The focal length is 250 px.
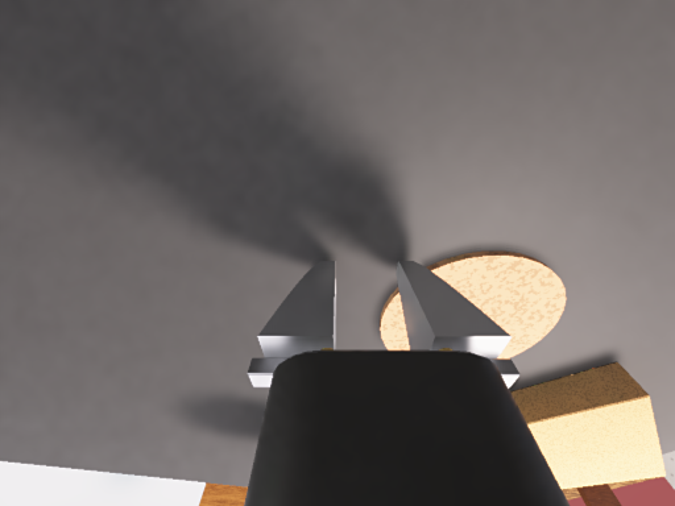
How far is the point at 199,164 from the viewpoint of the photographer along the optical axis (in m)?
0.10

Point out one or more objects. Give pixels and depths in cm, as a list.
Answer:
- coaster (497, 291): 13.2 cm
- box (593, 427): 18.4 cm

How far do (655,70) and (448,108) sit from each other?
0.210 ft

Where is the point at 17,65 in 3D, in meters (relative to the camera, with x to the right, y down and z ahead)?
(-0.105, -0.062, 0.082)

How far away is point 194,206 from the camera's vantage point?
111 millimetres

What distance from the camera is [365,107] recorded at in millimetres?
87

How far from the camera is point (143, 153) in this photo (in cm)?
9.8

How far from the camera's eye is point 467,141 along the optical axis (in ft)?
0.31

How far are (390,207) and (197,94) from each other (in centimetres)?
8.3

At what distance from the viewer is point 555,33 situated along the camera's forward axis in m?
0.07

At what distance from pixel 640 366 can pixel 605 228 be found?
14.7 cm

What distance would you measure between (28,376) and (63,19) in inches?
10.67

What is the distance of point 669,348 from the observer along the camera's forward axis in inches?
6.51

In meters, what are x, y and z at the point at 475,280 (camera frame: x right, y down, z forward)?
(0.071, 0.014, 0.128)

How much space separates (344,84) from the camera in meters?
0.08
